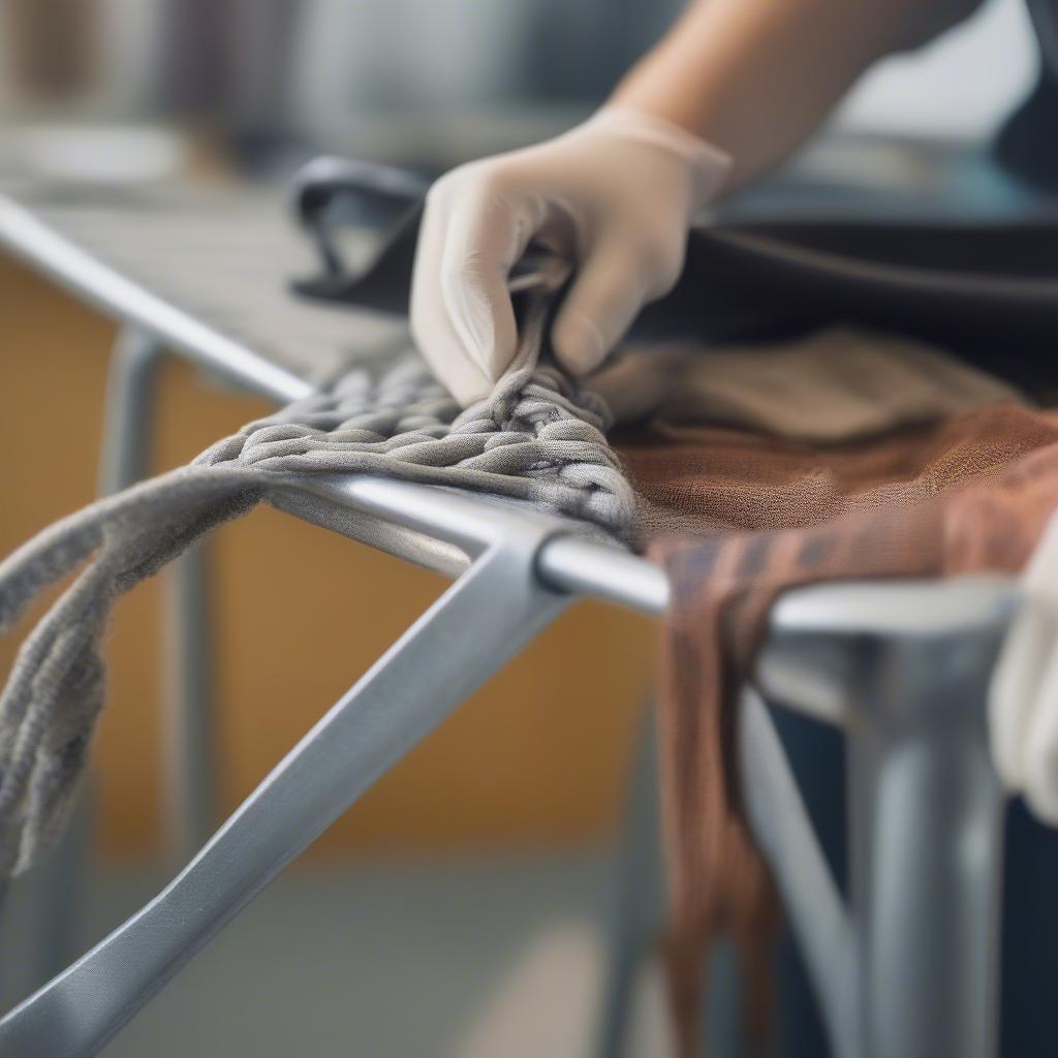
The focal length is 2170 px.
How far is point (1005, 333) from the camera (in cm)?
84.9
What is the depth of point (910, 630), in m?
0.566
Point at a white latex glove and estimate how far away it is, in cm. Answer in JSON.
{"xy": [570, 215], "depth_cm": 84.2}
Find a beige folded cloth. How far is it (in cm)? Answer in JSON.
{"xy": [798, 384], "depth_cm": 80.7}
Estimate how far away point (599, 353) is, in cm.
78.8
